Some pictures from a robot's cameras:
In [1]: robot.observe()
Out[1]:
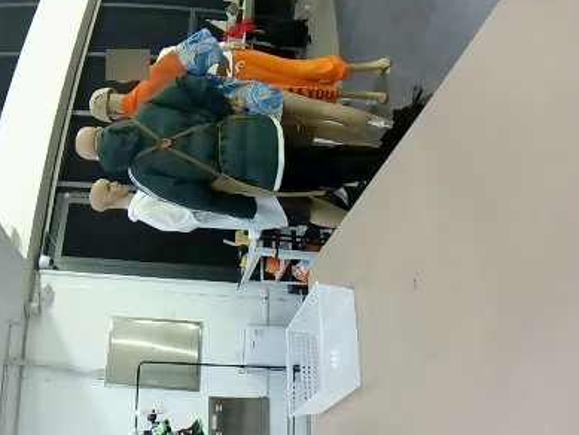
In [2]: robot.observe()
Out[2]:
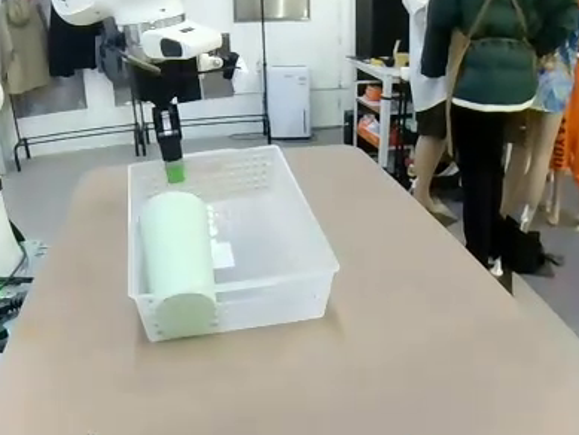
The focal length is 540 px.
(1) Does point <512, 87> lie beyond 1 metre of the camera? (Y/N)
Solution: Y
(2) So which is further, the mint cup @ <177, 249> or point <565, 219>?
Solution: point <565, 219>
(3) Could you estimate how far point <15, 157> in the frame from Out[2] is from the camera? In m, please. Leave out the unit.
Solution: 3.79
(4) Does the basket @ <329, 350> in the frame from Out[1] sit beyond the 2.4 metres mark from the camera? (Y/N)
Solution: N
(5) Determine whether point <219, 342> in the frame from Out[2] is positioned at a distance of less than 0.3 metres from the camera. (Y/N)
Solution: N
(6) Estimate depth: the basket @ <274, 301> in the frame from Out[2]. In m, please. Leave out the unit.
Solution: 0.55
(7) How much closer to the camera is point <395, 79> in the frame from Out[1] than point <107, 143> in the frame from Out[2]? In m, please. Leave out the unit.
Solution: 0.98
